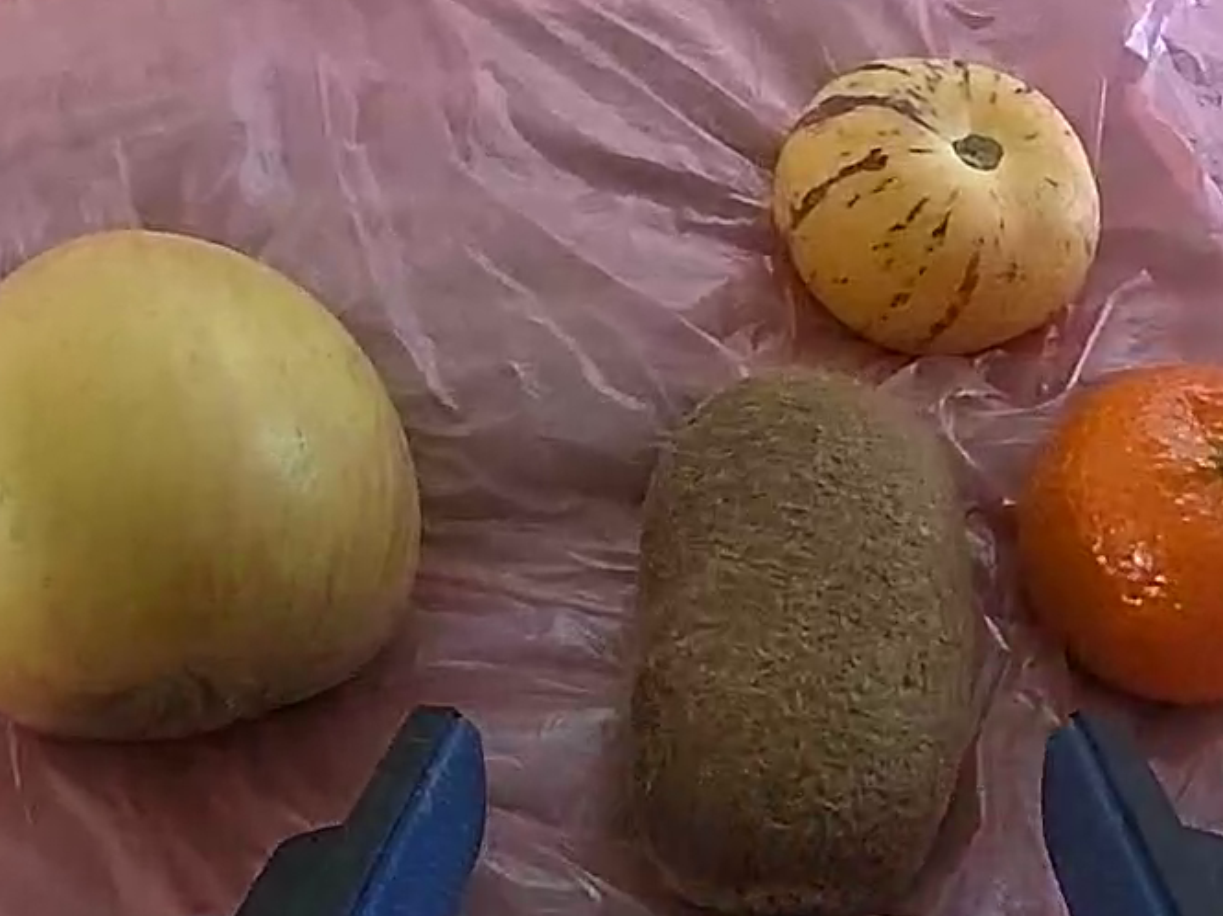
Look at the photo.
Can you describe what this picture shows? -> A big yellow round fruit, a fuzzy brown kiwi, a yellow fruit with dark stripes and a shiny orange citrus fruit lie on a wrinkled pink plastic sheet, with two blue gripper jaws at the bottom of the view.
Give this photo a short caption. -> Four fruits on pink plastic
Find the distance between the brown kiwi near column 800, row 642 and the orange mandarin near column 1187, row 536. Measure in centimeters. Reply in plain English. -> I get 5.1cm.
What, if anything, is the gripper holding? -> Nothing; its jaws are open.
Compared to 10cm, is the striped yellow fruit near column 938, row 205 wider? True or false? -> False
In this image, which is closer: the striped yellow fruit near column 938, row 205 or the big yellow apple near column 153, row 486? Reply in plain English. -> The big yellow apple is nearer.
